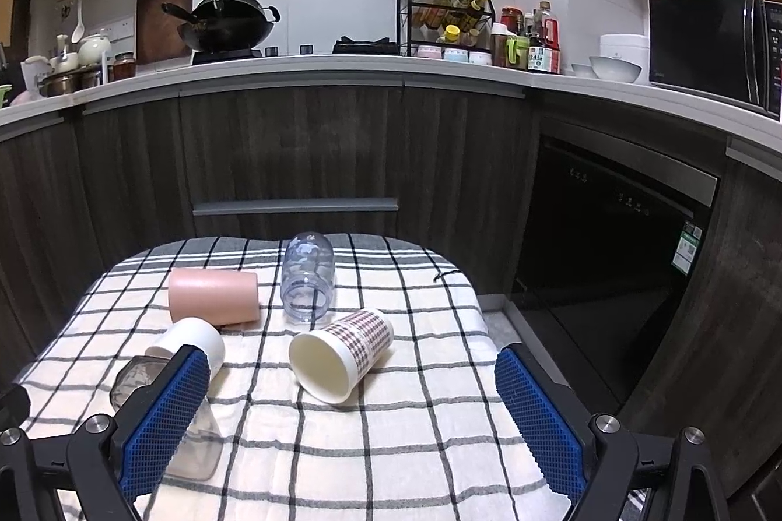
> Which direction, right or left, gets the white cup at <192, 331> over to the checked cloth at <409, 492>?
Right.
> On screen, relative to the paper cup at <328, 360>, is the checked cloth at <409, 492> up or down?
Down.
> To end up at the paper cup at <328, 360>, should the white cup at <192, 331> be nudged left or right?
Right.
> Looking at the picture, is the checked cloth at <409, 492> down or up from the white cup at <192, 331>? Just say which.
Down.
